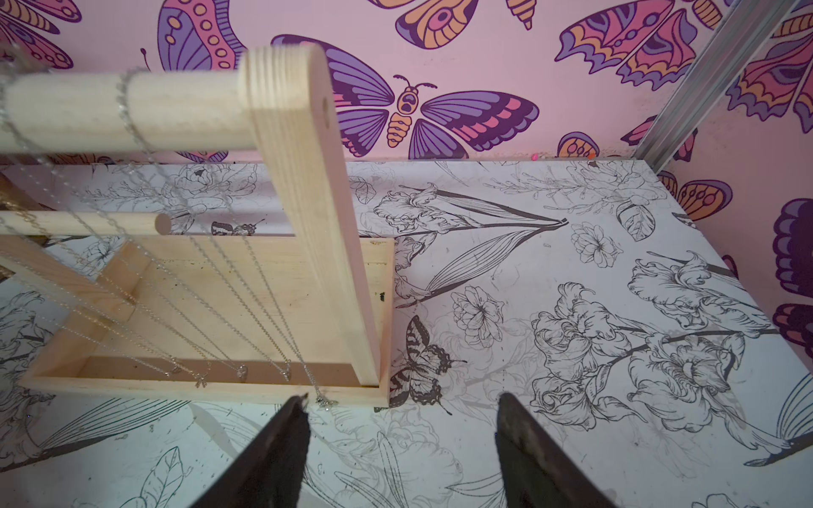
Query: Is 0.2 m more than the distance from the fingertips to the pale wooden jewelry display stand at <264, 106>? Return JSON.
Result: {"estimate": true}
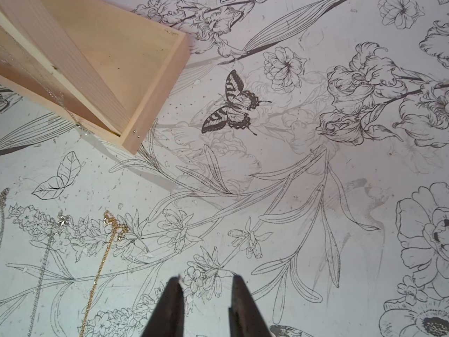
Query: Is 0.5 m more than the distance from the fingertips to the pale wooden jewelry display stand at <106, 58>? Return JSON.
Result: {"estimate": true}
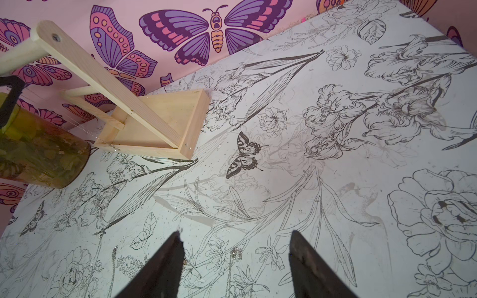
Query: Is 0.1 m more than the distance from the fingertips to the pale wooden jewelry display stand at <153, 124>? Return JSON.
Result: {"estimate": false}
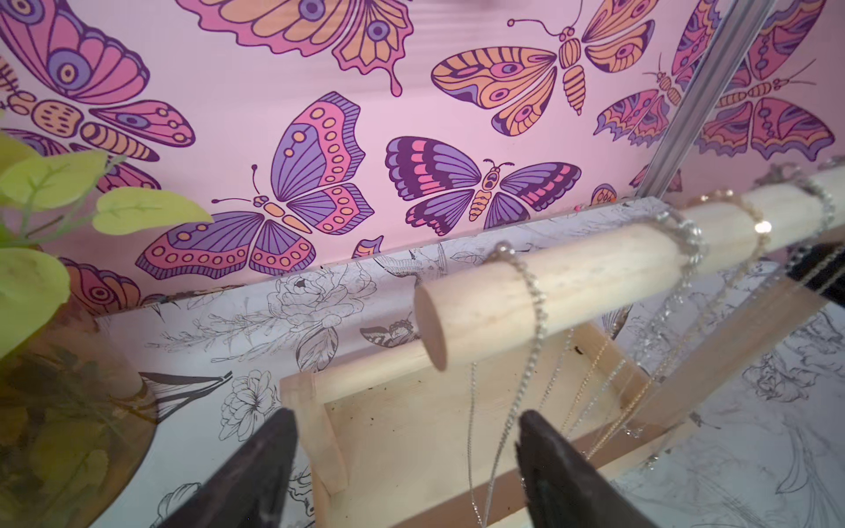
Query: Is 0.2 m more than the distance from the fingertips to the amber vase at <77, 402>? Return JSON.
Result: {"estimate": false}
